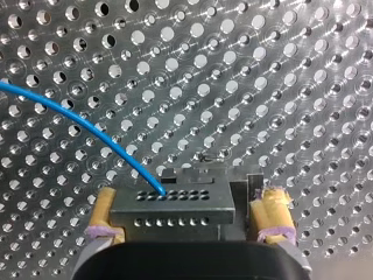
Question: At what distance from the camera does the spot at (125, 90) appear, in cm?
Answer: 25.2 cm

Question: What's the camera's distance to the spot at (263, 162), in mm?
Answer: 271 mm

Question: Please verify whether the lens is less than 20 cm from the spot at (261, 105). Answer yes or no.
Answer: no

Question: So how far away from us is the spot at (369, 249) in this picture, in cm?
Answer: 29.2 cm

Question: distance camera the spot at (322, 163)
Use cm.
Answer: 26.6 cm

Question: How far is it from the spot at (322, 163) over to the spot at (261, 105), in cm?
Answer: 6.6 cm

